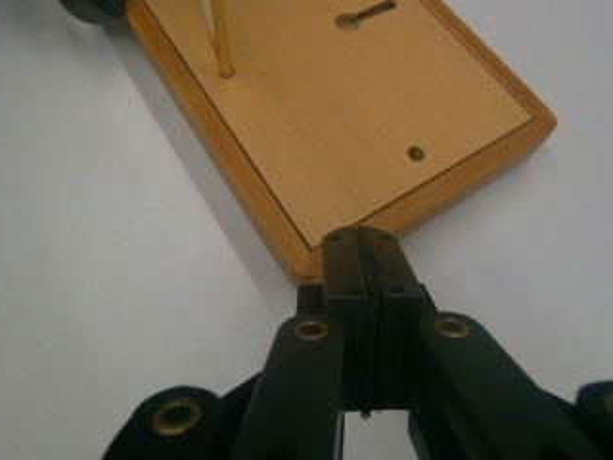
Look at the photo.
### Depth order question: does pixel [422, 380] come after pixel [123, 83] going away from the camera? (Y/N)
N

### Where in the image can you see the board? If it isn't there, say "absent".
[345, 115]

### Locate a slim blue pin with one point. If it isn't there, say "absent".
absent

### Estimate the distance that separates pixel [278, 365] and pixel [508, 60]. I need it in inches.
7.8

